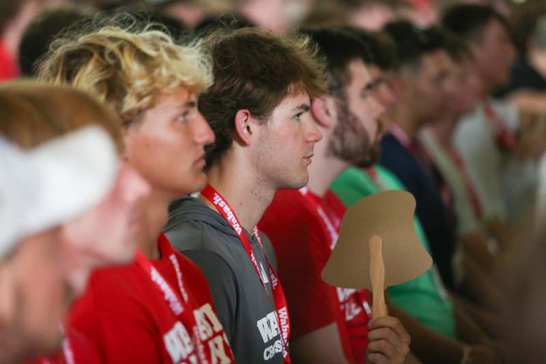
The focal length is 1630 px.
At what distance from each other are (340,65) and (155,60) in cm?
243

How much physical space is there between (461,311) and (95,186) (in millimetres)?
5207

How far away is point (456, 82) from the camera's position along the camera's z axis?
9258 mm

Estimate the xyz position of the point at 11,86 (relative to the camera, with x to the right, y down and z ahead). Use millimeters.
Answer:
(-406, -148, 2523)

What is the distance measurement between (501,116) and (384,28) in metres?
3.74

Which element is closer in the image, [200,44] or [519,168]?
[200,44]

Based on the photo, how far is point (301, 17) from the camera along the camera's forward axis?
12.6 m

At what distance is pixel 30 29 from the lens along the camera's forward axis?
6.09 metres

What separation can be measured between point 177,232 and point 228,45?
0.73m

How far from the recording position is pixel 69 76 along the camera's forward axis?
353cm

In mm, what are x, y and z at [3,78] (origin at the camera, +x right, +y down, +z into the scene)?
(-1299, -500, 7852)

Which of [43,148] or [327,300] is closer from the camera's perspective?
[43,148]

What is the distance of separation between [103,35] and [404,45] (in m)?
5.22

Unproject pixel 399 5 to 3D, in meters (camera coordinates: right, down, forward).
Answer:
(1.06, -1.48, 13.65)

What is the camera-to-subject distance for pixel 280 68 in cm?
445

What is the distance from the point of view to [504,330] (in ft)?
7.22

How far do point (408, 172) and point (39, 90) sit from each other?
5532mm

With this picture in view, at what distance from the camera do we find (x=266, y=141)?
14.3ft

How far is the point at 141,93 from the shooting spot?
3459 mm

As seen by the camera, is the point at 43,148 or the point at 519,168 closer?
the point at 43,148

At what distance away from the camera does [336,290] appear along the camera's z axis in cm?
487

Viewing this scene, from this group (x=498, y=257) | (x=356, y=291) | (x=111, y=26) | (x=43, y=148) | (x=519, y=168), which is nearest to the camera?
(x=43, y=148)

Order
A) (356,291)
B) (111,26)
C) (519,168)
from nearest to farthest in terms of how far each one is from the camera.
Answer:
(111,26)
(356,291)
(519,168)
